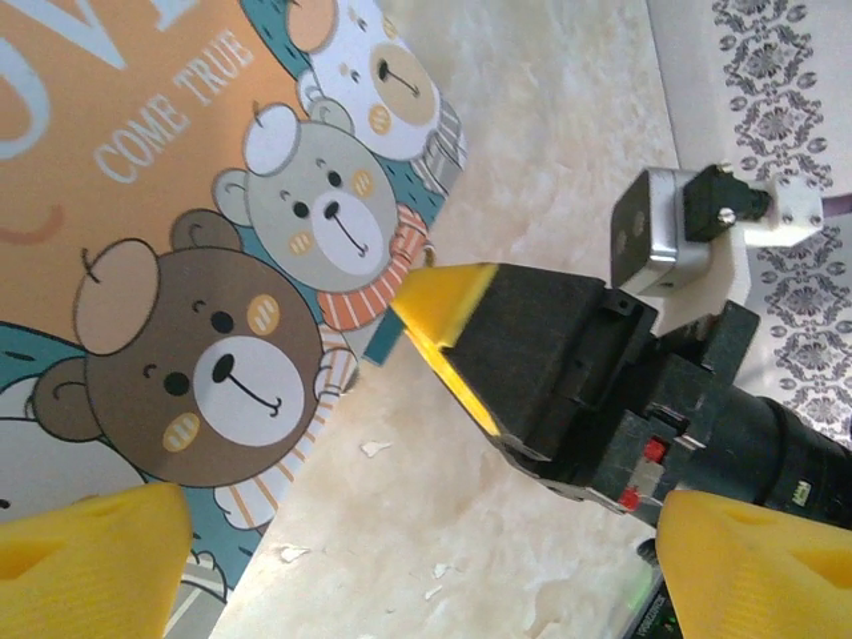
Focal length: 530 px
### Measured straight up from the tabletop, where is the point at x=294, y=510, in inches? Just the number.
0.0

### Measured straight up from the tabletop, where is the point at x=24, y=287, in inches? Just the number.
2.9

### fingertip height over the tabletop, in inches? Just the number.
4.3

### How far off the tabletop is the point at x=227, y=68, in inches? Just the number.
2.9

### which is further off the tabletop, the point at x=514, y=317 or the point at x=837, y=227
point at x=837, y=227

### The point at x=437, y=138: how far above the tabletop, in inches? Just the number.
2.9

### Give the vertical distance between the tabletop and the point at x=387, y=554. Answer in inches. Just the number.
0.0

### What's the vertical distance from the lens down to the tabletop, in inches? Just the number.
7.1

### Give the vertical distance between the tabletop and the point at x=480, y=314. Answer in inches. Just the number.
2.8

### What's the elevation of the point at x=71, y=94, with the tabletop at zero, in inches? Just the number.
3.0

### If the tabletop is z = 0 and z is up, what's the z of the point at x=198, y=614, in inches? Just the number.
2.8

